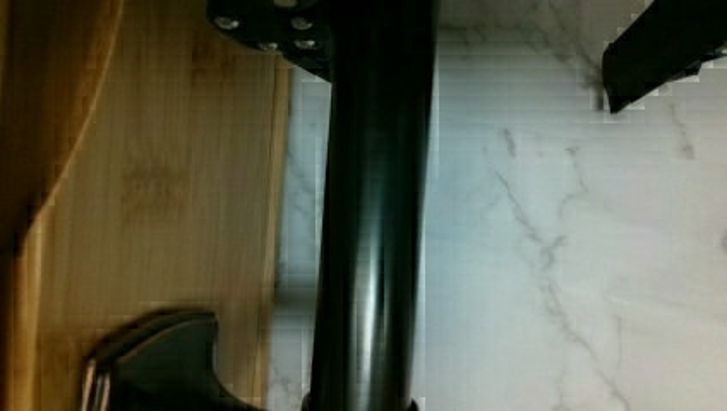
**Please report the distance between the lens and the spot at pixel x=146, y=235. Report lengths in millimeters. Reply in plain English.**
The spot at pixel x=146, y=235 is at a depth of 118 mm.

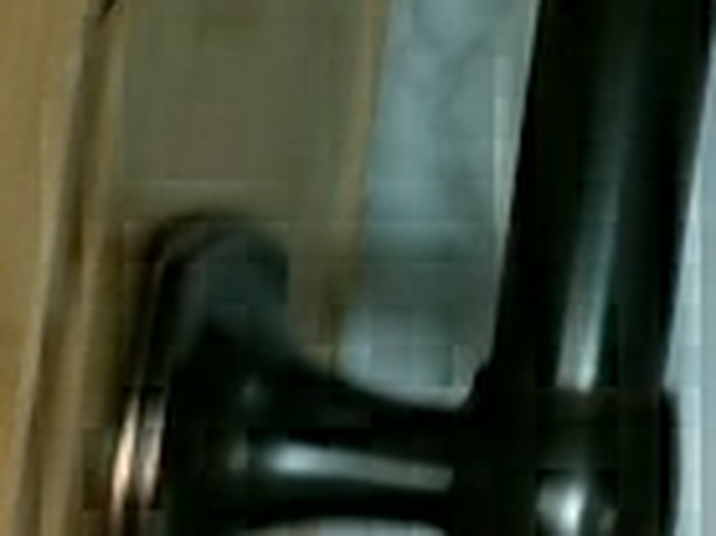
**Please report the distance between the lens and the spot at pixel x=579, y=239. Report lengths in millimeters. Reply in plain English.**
The spot at pixel x=579, y=239 is at a depth of 186 mm.

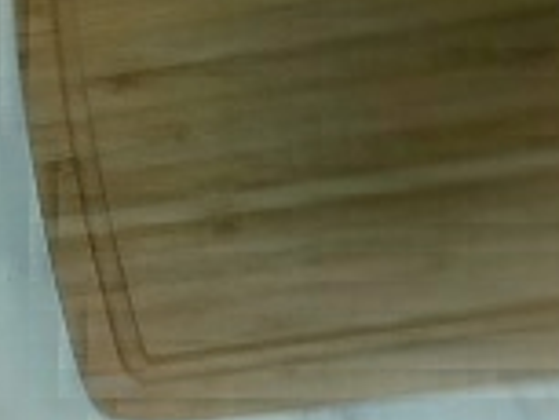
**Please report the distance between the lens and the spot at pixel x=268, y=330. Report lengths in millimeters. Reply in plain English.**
The spot at pixel x=268, y=330 is at a depth of 396 mm.

